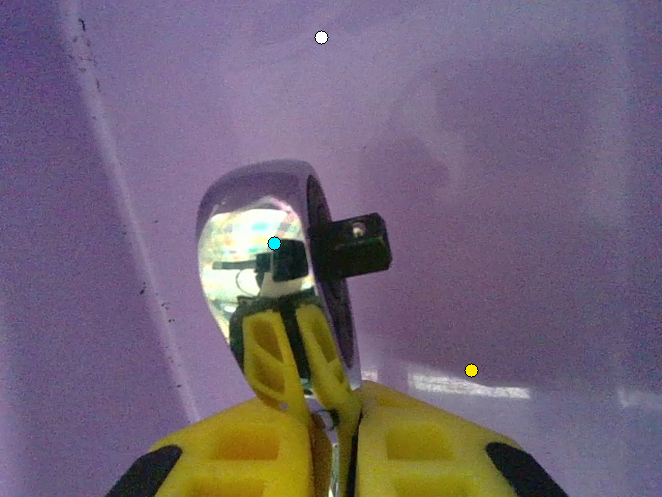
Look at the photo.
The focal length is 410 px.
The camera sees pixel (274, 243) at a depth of 5.8 cm.
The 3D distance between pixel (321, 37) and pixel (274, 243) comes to 5.6 cm.
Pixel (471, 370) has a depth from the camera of 10.0 cm.
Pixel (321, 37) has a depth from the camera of 8.9 cm.
